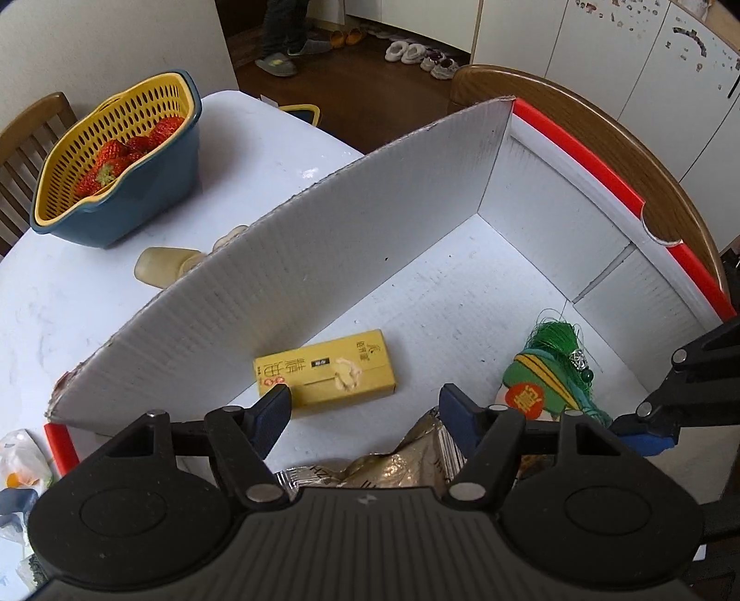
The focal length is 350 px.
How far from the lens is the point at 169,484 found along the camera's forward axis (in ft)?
0.182

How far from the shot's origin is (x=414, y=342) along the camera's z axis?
214 mm

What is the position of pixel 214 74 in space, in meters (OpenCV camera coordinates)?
(-0.514, -0.793, 0.897)

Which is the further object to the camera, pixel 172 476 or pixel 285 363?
pixel 285 363

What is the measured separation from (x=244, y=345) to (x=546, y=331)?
0.575 ft

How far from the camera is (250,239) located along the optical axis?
12.1 cm

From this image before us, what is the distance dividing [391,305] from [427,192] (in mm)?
77

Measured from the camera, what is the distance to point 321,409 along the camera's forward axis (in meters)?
0.186

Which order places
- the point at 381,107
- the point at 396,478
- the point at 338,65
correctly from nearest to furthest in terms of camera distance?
the point at 396,478
the point at 381,107
the point at 338,65

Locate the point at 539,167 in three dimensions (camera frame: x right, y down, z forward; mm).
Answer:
(102, -83, 175)

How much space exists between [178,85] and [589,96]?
5.529 feet

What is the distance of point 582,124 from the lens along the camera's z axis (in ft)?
0.992

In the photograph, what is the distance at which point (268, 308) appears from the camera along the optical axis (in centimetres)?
16.0

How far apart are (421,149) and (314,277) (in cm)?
8.0

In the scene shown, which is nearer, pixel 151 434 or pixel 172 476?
pixel 172 476

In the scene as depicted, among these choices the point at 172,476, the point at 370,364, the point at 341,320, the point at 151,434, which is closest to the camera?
the point at 172,476

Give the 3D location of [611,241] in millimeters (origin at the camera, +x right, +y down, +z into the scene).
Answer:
(141, -38, 160)

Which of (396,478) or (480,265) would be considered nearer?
(396,478)

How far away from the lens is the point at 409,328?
0.714ft

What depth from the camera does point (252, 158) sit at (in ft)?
0.949

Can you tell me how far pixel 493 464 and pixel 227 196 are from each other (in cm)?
28.2

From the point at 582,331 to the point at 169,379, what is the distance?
0.844 feet

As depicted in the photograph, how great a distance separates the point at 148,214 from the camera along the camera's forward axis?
9.62 inches
